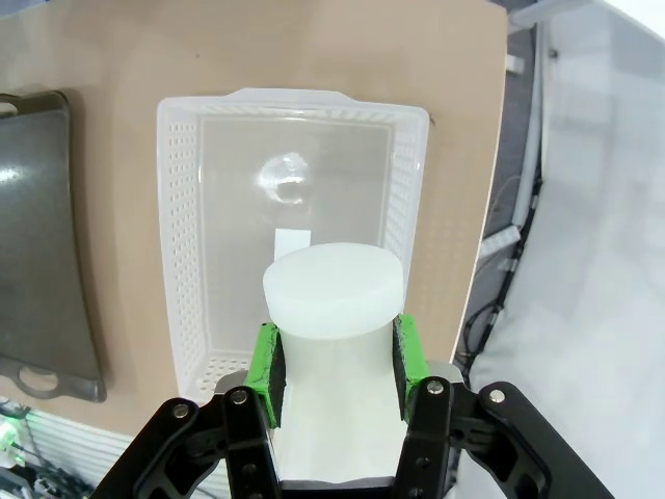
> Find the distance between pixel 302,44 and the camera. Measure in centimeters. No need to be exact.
32
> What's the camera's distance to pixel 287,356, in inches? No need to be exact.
5
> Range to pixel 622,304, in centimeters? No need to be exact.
84
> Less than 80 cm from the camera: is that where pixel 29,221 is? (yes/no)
Yes.
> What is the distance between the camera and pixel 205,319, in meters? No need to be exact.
0.41
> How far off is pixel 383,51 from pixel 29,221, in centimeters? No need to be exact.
45
